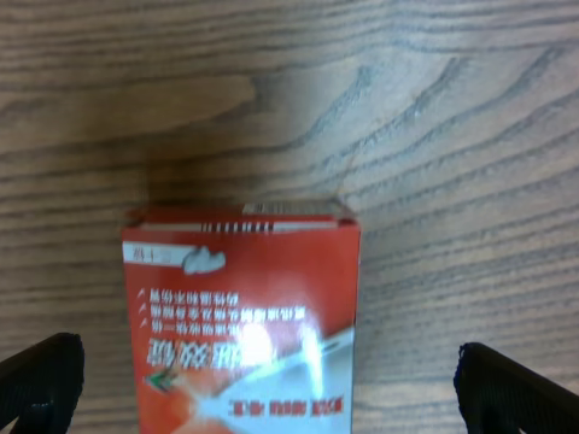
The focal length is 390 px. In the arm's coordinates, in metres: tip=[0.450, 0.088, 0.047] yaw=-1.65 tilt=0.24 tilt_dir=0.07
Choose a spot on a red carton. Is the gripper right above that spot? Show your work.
Red carton: at (240, 271)
Where the gripper would land: (267, 315)
Error right in the picture ≈ -0.008 m
Error up in the picture ≈ 0.013 m
Picture right, in the arm's axes = (cos(yaw), sin(yaw)) = (cos(-1.65), sin(-1.65)) = (-0.079, -0.997)
Picture up, in the arm's axes = (-sin(yaw), cos(yaw)) = (0.997, -0.079)
Move = error right × picture right + error up × picture up = -0.008 × (-0.079, -0.997) + 0.013 × (0.997, -0.079) = (0.014, 0.007) m
Target = tip + move = (0.450, 0.088) + (0.014, 0.007) = (0.464, 0.095) m
Distance to move = √(0.014² + 0.007²) = 0.016 m
Lined up (within 0.02 m)? 0.016 < 0.02, so yes
